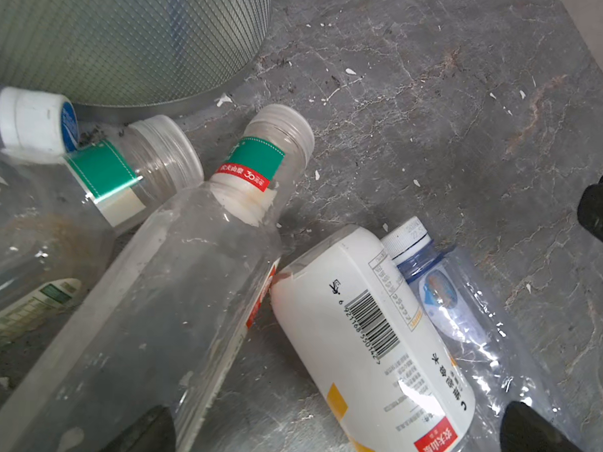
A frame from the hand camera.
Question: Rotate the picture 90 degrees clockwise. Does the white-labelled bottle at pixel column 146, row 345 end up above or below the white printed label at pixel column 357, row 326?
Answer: Above.

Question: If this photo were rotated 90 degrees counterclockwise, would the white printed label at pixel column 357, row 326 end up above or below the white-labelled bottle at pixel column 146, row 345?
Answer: Above.

